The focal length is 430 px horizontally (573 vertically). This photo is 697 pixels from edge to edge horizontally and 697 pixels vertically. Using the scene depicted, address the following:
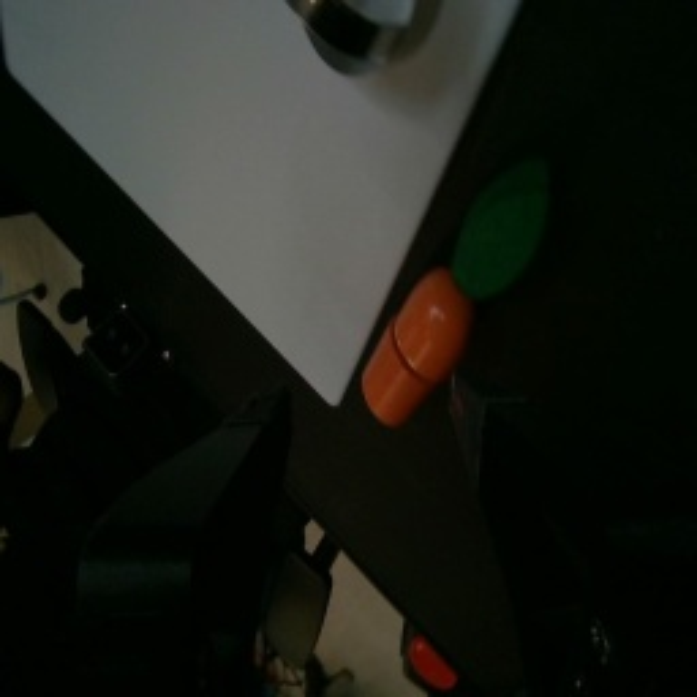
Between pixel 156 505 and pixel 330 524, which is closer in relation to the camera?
pixel 156 505

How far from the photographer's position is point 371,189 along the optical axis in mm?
233

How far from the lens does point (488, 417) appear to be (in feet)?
0.371

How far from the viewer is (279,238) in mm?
283

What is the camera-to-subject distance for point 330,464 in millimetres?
339

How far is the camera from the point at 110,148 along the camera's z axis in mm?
355

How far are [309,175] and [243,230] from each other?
70mm

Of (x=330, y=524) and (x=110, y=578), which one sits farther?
(x=330, y=524)

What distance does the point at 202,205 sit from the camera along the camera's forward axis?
315mm

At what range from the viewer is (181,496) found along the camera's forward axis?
0.083m

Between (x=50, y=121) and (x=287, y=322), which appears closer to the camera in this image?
(x=287, y=322)

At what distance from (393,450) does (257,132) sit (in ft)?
0.592

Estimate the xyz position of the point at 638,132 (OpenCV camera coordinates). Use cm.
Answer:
(12.0, -6.7, 17.5)

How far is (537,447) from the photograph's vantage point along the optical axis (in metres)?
0.092

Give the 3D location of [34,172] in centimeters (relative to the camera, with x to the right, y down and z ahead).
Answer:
(-32.3, -13.6, 43.5)

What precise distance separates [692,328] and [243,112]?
254 millimetres

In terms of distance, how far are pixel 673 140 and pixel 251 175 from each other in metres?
0.223

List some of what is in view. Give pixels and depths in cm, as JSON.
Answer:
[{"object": "white sheet", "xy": [246, 164], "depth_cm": 27.9}, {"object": "small orange carrot", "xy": [415, 355], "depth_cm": 24.0}]
